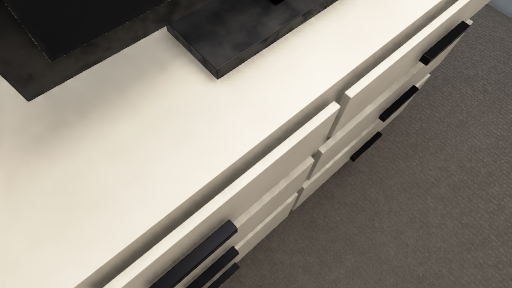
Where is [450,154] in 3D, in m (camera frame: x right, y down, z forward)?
(0.971, 0.052, 1.623)

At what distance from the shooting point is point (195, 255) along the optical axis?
0.555 m

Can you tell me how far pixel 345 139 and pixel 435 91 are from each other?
3.763 ft

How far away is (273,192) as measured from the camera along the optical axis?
798mm

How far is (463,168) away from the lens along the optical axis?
159.1 centimetres

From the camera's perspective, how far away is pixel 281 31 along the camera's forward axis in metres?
0.632

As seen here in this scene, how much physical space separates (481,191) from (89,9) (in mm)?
1760

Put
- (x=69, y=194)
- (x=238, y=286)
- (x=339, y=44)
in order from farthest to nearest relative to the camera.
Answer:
(x=238, y=286), (x=339, y=44), (x=69, y=194)

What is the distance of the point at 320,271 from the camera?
1349 millimetres

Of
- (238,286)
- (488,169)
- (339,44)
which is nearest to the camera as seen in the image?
(339,44)

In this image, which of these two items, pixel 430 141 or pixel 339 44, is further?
pixel 430 141

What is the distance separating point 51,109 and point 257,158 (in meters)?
0.365

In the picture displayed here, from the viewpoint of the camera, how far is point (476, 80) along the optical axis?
1847mm

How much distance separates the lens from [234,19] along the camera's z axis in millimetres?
628

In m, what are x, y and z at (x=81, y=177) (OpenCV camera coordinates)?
(-0.270, 0.052, 0.502)

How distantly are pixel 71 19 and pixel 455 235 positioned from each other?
162.6cm

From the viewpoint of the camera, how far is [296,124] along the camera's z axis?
2.030 feet

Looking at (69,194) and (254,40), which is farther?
(254,40)

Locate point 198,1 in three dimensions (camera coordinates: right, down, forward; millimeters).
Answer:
(-86, -213, 485)

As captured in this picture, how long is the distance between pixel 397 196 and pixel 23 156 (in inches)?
57.01

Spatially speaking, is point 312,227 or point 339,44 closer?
point 339,44

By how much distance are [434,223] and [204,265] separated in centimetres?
113.9

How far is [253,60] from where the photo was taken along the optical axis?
0.622m
